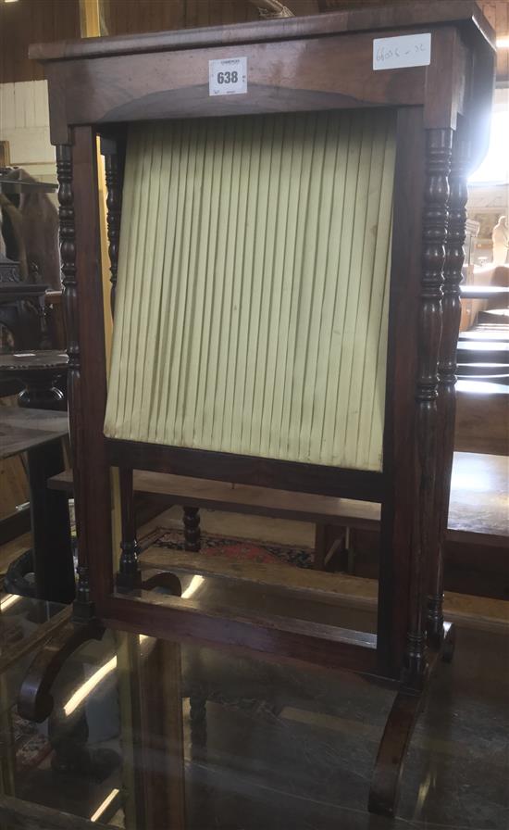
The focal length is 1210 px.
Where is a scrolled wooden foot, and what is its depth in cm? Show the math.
Pixel: (393, 753)
Edges: (378, 813), (409, 692)
Size in the image = sqrt((409 - 378)^2 + (813 - 692)^2) = 125 px
Actual size: about 14.7 cm
Depth = focal length * actual size / size in the image = 1210 * 14.7 / 125 = 142.3 cm
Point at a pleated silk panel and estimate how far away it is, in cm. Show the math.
Pixel: (254, 285)
Edges: (241, 452), (271, 116)
Size in the image = sqrt((271 - 241)^2 + (452 - 116)^2) = 337 px
Actual size: about 41.4 cm
Depth = focal length * actual size / size in the image = 1210 * 41.4 / 337 = 148.6 cm
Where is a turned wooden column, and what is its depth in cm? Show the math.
Pixel: (428, 388)
Edges: (416, 681), (439, 129)
Size in the image = sqrt((439 - 416)^2 + (681 - 129)^2) = 552 px
Actual size: about 63.7 cm
Depth = focal length * actual size / size in the image = 1210 * 63.7 / 552 = 139.6 cm
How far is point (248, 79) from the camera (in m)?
1.390
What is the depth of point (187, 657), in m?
1.789
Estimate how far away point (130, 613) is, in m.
1.631
